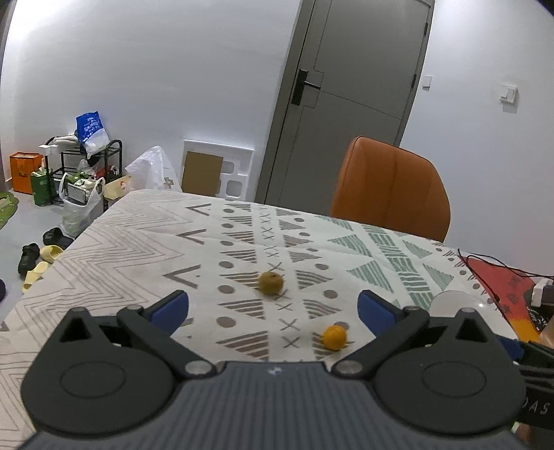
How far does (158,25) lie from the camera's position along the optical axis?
1092 millimetres

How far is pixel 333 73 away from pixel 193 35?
900 mm

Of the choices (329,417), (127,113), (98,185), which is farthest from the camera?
(127,113)

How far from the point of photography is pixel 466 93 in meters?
0.913

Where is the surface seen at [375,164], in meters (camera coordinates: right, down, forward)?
(0.297, -0.195, 0.698)

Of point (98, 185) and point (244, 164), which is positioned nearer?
point (98, 185)

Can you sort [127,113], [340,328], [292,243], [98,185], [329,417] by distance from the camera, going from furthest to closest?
[127,113] → [98,185] → [292,243] → [340,328] → [329,417]

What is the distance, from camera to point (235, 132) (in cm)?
150.6

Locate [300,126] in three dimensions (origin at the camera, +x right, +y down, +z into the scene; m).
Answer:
(0.162, -0.649, 1.506)

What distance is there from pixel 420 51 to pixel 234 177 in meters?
1.578

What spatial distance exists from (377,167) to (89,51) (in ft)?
6.333

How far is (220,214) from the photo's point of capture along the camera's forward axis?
0.412 m

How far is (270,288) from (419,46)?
1903mm

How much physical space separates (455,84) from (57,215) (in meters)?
2.644

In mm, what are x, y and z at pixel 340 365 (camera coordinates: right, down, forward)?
(18, 36, 60)

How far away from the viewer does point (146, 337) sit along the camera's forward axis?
0.227ft

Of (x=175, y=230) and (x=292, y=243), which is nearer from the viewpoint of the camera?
(x=175, y=230)

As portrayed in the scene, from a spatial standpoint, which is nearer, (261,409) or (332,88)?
(261,409)

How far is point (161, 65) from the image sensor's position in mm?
1244

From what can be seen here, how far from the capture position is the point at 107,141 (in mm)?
1377

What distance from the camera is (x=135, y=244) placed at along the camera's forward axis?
0.977 feet

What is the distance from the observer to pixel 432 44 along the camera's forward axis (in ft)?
3.664

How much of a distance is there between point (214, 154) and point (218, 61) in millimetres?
593
